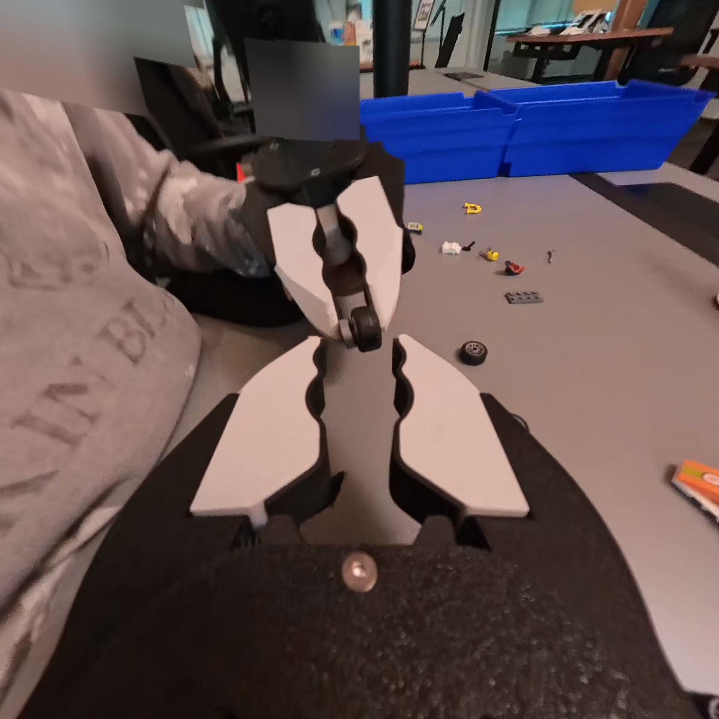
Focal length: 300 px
> Estimate the real-world distance between pixel <59, 413> and pixel <681, 689>. Give it in inches. Digits only.
9.0
> how far away is pixel <376, 8> from the camera in this shot
Give it in inches. Digits only.
26.1
> what is distance of pixel <692, 237> to the camera
Give it in inches. Digits only.
14.7
> Of pixel <59, 413> and pixel <681, 689>, which one is farther from the camera?
pixel <59, 413>
